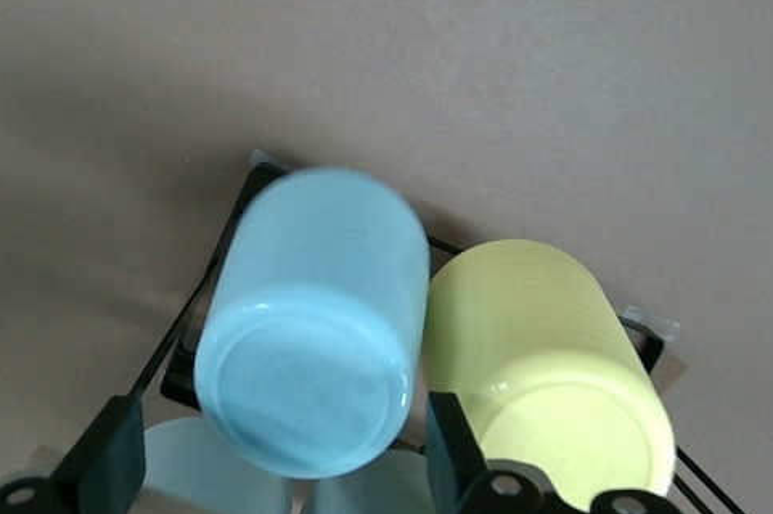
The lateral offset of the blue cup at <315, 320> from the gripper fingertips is 8 mm right.
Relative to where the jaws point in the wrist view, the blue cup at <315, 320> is 26 mm up.
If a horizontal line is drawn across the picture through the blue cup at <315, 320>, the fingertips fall below it.
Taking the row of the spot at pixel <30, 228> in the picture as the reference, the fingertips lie below it.
